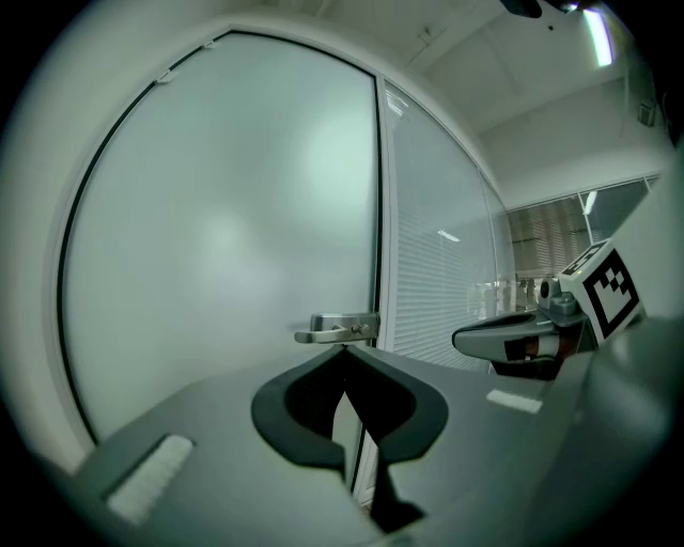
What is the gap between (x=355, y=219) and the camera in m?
0.432

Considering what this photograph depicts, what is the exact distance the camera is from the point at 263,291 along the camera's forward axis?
0.317m

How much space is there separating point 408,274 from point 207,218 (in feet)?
1.799

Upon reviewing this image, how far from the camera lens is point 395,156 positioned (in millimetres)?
516

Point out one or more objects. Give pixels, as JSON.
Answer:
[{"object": "ceiling strip light", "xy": [599, 37]}]

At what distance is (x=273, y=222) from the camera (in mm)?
335

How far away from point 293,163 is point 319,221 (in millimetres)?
171

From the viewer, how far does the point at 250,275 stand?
0.308 meters

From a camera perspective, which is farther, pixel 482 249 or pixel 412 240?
pixel 482 249

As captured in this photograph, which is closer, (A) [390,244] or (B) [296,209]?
(B) [296,209]

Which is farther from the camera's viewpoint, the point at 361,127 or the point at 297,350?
the point at 361,127

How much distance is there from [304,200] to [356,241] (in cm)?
17.2

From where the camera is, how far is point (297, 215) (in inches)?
14.23

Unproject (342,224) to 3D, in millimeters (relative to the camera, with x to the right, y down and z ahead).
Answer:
(-2, -121, 413)

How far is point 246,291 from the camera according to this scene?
0.301 m

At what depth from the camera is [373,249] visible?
0.451 metres

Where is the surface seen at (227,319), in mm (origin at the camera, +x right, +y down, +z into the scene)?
(-235, 99, 278)

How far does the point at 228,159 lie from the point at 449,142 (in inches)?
54.15
